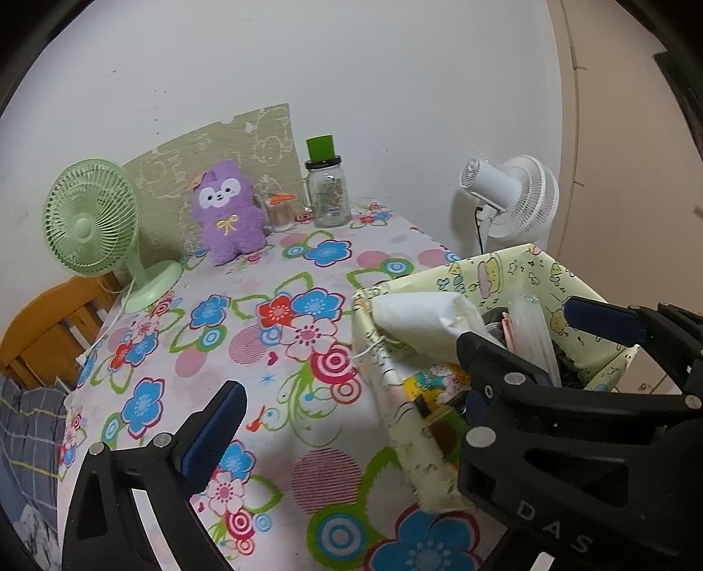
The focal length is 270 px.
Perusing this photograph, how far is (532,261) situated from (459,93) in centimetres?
67.7

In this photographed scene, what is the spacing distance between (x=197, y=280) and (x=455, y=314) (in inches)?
19.36

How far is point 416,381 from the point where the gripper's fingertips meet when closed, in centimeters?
9.9

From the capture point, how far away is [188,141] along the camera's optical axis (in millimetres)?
434

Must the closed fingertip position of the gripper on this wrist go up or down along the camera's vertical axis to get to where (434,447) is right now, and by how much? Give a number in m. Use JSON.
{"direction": "down", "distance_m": 0.029}

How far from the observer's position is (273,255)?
19.21 inches

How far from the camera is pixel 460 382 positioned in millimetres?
203

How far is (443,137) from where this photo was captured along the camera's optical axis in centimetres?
63.9

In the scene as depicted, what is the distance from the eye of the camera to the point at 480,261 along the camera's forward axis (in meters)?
0.217

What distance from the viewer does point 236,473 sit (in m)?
0.192

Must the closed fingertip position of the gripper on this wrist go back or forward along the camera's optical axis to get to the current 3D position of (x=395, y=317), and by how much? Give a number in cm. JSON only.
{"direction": "forward", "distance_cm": 4.0}

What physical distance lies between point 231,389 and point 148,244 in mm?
657

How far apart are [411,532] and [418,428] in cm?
11.2

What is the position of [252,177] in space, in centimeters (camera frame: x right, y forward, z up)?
(-23.8, 54.7, 30.2)

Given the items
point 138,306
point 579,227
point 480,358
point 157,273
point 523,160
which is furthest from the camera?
point 579,227

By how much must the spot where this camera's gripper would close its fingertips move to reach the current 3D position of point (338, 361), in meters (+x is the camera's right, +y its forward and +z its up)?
(-0.016, 0.151, -0.022)

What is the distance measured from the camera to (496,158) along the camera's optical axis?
2.382 ft

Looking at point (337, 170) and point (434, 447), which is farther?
point (337, 170)

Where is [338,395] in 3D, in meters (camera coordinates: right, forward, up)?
(-0.015, 0.249, -0.084)

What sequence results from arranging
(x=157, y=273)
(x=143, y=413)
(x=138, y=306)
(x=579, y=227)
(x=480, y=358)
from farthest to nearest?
(x=579, y=227)
(x=157, y=273)
(x=138, y=306)
(x=143, y=413)
(x=480, y=358)

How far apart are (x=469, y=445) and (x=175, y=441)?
0.087 metres

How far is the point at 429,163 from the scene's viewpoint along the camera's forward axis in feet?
2.218

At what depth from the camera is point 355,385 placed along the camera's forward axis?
0.839 ft

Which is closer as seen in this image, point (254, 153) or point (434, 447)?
point (434, 447)

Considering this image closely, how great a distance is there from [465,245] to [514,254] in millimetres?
744

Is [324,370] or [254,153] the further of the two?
[254,153]

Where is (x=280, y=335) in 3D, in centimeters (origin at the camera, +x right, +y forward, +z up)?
(-9.0, 32.0, -3.4)
